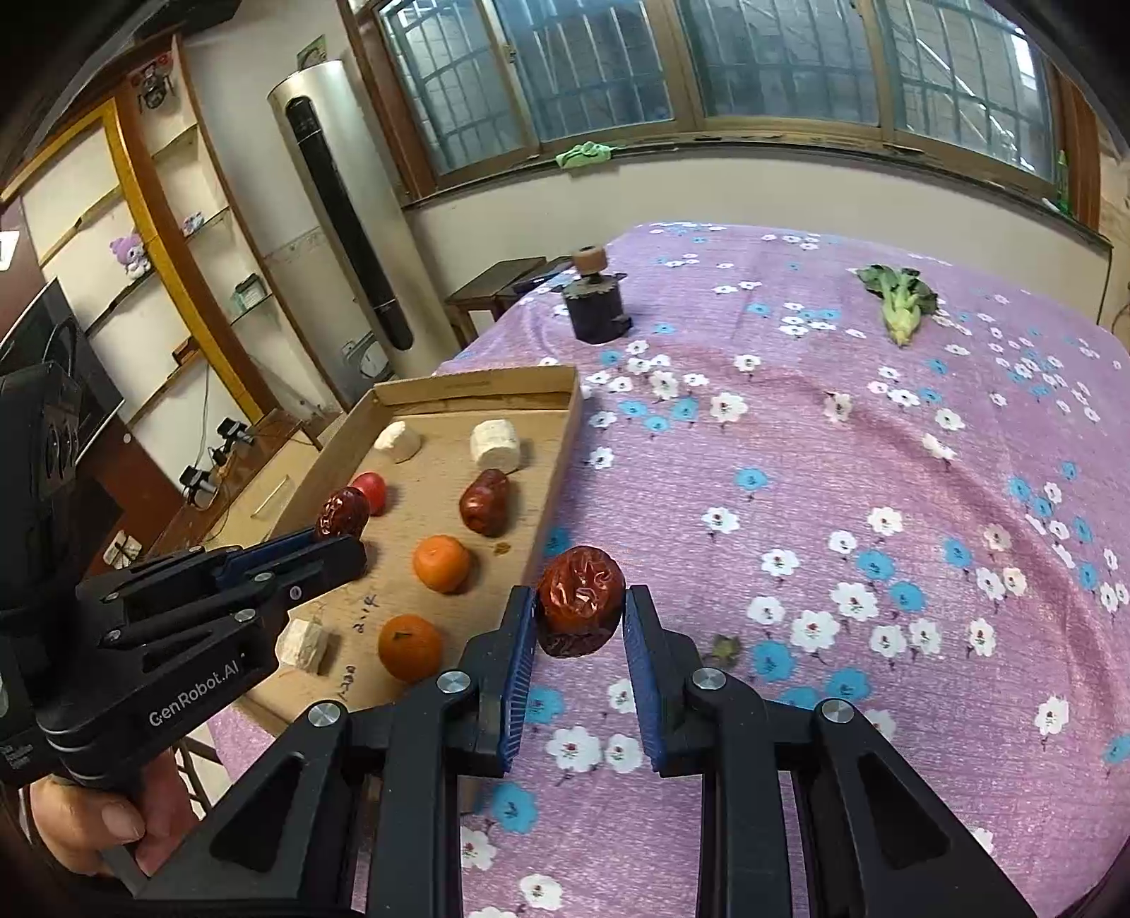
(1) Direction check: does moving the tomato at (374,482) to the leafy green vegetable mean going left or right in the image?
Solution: right
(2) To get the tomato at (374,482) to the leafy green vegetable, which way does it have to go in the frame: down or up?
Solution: up
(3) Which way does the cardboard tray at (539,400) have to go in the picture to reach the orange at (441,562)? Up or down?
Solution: down
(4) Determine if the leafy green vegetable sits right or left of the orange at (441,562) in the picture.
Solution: right
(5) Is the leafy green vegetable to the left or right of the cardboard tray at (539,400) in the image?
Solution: right
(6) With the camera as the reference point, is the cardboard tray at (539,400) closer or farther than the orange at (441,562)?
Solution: farther
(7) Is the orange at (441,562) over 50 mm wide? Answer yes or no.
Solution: no
